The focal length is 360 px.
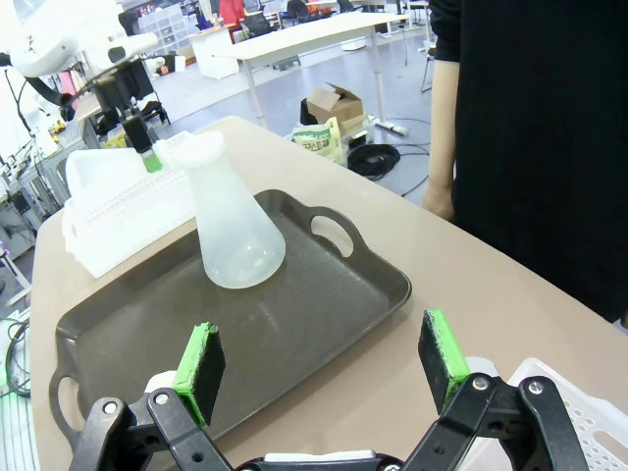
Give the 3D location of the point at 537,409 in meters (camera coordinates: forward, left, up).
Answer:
(0.072, -0.057, -0.043)

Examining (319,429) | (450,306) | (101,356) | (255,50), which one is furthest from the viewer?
(255,50)

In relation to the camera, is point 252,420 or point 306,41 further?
point 306,41

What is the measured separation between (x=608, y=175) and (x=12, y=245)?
3.601 meters

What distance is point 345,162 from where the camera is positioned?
218.5 cm

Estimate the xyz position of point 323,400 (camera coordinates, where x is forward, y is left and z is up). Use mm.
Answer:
(298, -7, -140)

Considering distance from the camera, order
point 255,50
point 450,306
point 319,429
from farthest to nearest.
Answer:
point 255,50 > point 450,306 > point 319,429

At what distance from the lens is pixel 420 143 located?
2.342 metres

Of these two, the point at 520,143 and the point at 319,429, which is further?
the point at 520,143

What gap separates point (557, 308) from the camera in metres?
0.304

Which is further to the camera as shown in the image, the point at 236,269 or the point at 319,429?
the point at 236,269

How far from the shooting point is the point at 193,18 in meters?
5.470

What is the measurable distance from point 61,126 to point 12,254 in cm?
124.7

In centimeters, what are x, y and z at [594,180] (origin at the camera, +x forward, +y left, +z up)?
(30.2, -30.9, 7.1)

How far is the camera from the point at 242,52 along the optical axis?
171.4 centimetres

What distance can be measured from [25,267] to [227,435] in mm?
3068

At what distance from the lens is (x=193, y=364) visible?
10.5 centimetres

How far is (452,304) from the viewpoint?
1.124 ft

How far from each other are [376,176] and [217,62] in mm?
3890

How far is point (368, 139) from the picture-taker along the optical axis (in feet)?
7.676

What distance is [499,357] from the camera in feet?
0.944

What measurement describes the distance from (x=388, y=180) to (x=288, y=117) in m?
1.475

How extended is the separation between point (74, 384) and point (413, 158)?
2217 mm
